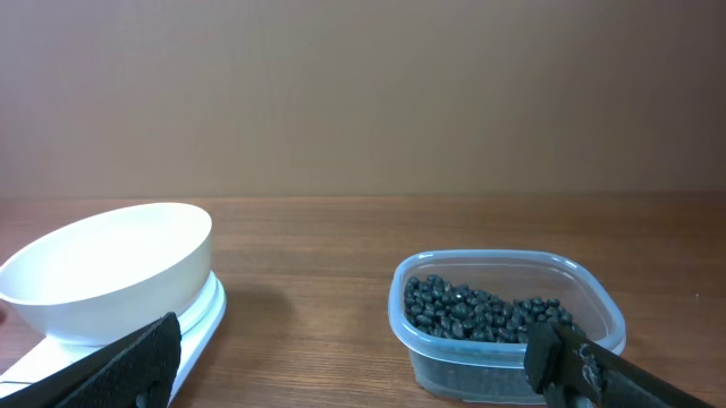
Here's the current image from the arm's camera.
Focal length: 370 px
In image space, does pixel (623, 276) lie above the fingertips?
yes
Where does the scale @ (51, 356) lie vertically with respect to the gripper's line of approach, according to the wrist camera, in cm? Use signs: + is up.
-18.1
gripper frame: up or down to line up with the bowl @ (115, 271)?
down
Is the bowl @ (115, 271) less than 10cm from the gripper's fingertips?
no
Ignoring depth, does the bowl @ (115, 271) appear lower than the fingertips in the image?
no
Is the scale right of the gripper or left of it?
left
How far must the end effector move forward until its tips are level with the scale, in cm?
15.8
